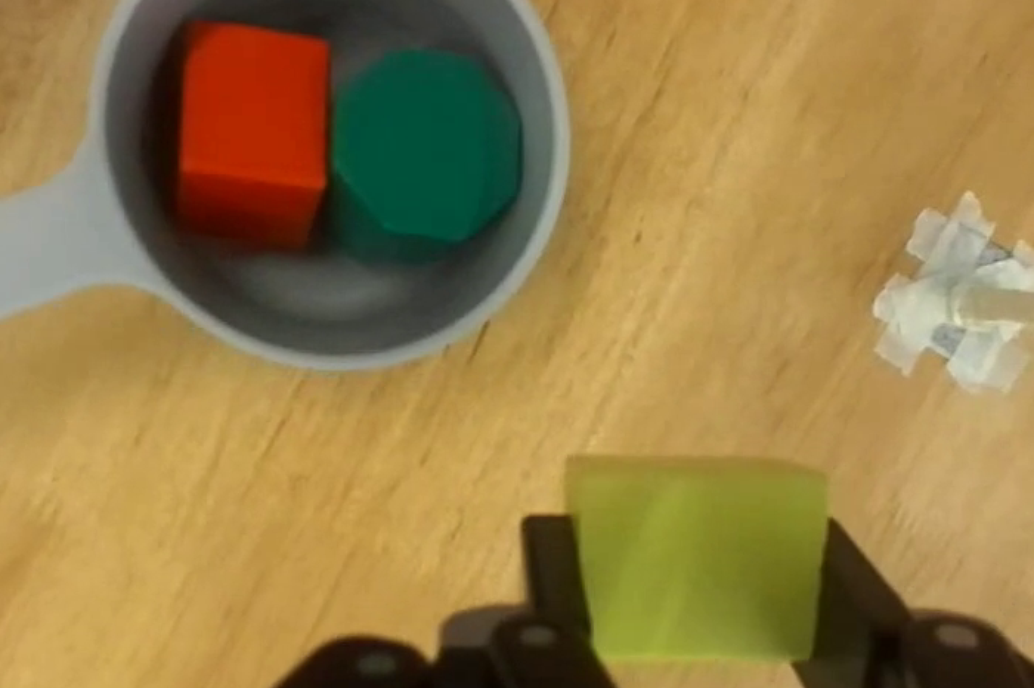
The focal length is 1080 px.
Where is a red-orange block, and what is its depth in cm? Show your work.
Pixel: (251, 138)
Edge pixels: (248, 241), (260, 28)
Span in the image = sqrt((260 - 248)^2 + (241 - 28)^2) = 213 px
Real span ≈ 4.5 cm
Distance from the camera = focal length * real span / span in the image = 1080 * 4.5 / 213 = 22.8 cm
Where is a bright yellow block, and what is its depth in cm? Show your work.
Pixel: (697, 526)
Edge pixels: (581, 557), (820, 561)
Span in the image = sqrt((820 - 581)^2 + (561 - 557)^2) = 239 px
Real span ≈ 3.4 cm
Distance from the camera = focal length * real span / span in the image = 1080 * 3.4 / 239 = 15.4 cm
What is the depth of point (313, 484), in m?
0.27
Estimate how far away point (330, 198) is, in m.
0.23
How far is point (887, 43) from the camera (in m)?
0.28
